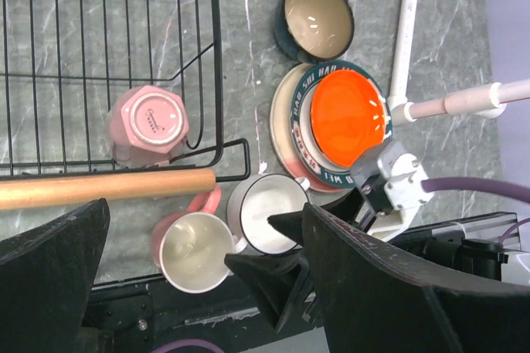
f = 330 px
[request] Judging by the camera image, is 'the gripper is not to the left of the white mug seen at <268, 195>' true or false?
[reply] false
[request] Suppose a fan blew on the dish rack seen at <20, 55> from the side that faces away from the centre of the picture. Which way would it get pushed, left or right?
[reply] right
